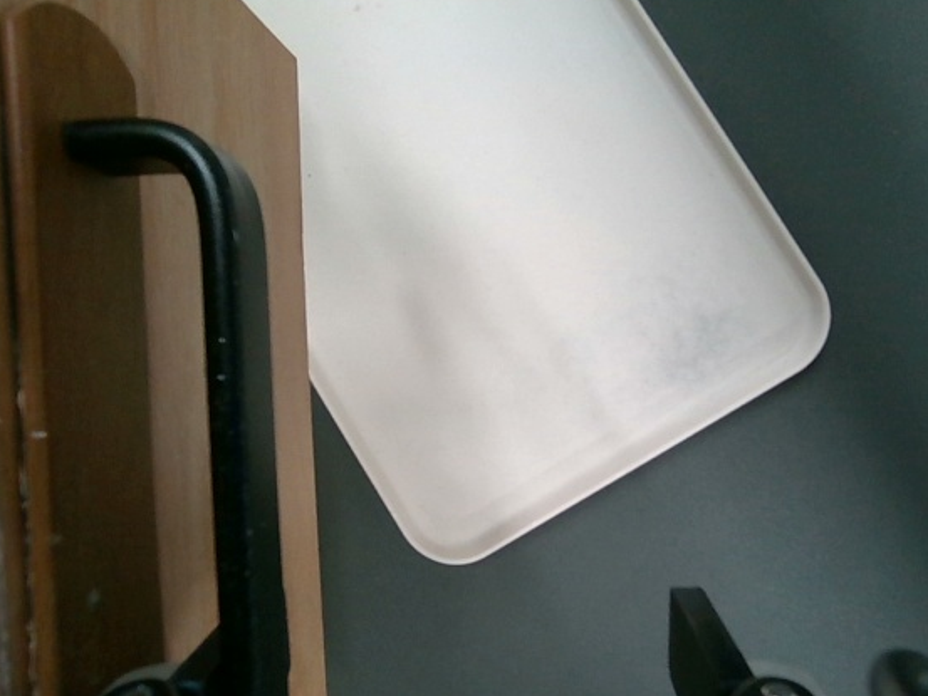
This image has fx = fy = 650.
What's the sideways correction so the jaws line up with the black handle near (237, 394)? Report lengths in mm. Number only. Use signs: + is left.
+38
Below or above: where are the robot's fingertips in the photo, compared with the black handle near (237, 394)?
below
